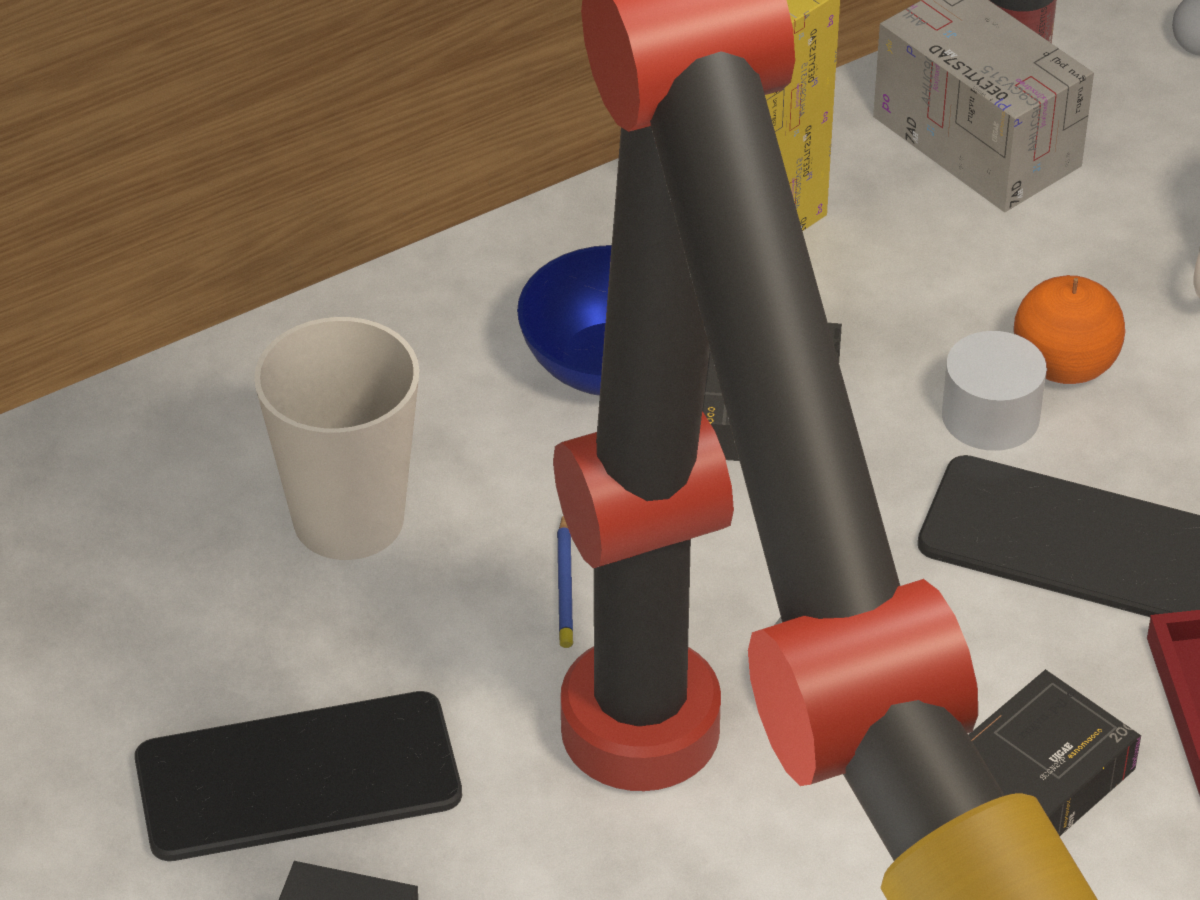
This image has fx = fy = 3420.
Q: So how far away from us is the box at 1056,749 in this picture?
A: ~1.73 m.
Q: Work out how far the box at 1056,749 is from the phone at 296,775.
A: ~0.39 m.
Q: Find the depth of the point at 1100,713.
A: ~1.75 m.
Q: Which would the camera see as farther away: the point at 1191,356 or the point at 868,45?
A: The point at 868,45.
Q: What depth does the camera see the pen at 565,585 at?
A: ~1.84 m.
